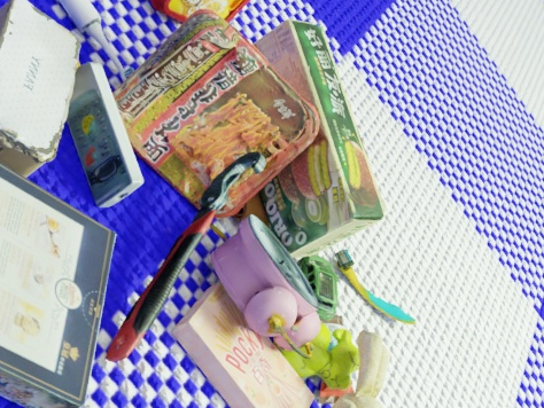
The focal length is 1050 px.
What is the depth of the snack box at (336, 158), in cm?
115.3
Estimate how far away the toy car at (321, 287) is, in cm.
116.6
